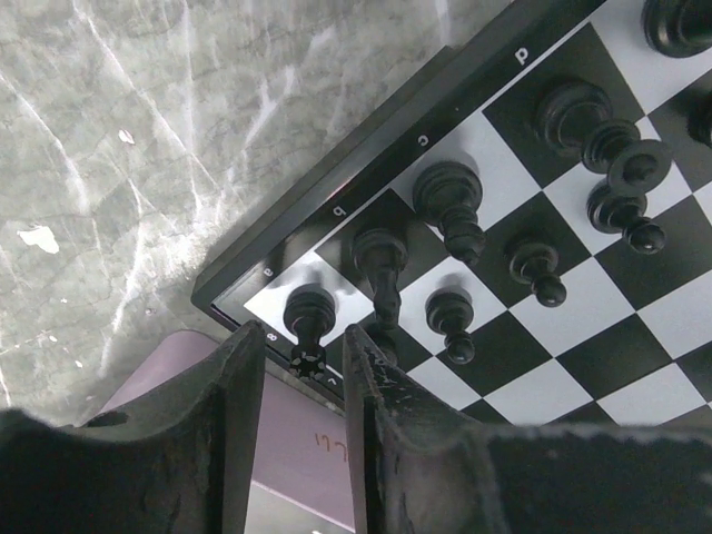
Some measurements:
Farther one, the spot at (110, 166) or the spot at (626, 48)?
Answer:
the spot at (110, 166)
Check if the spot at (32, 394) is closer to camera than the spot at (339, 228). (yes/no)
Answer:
no
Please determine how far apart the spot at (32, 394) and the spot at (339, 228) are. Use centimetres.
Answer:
16.8 cm
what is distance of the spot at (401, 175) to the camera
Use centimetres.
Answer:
13.9 cm
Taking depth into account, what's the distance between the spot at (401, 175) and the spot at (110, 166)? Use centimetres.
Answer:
9.3 cm
